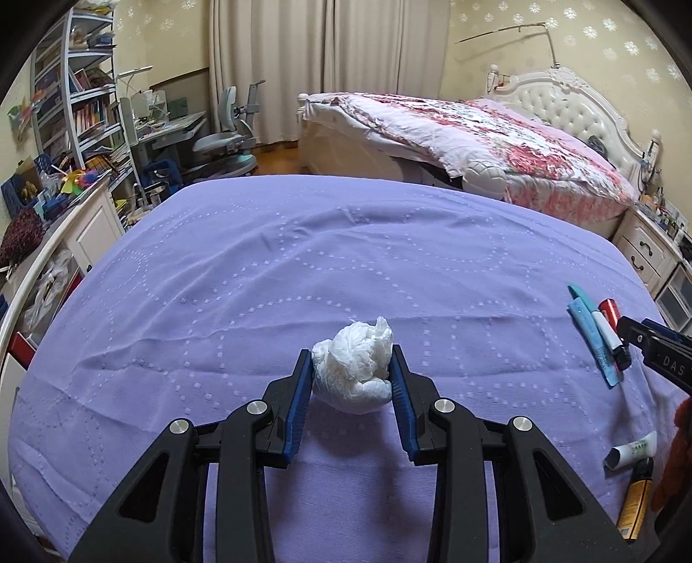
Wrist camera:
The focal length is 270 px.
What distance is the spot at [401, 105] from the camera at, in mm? 976
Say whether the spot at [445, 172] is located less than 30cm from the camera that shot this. No.
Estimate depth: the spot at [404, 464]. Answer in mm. 111
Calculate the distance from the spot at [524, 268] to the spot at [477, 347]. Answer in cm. 12
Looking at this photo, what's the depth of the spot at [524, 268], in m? 0.22
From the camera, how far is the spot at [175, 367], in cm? 14
